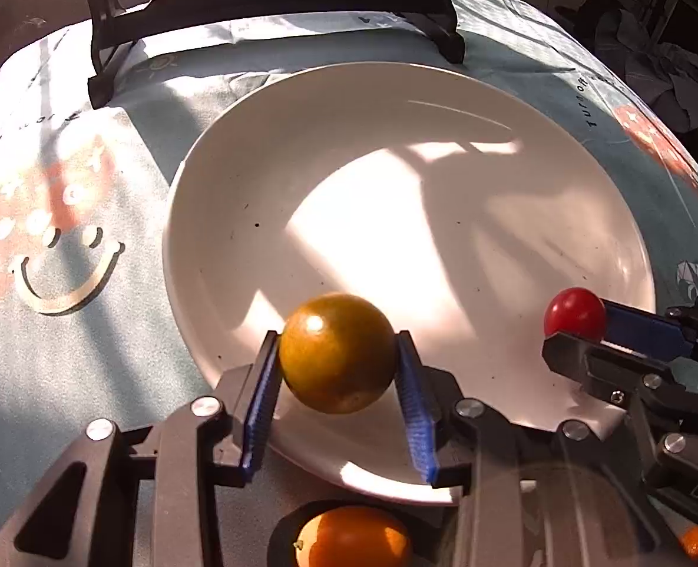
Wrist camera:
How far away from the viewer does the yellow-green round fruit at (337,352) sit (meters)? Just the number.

0.102

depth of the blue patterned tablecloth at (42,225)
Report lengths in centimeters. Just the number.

16.2

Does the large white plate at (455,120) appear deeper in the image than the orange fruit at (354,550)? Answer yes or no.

Yes

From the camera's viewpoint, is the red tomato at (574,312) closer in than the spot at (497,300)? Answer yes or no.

Yes

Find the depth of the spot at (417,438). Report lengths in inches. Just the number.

3.3

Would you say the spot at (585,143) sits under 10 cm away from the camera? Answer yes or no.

No

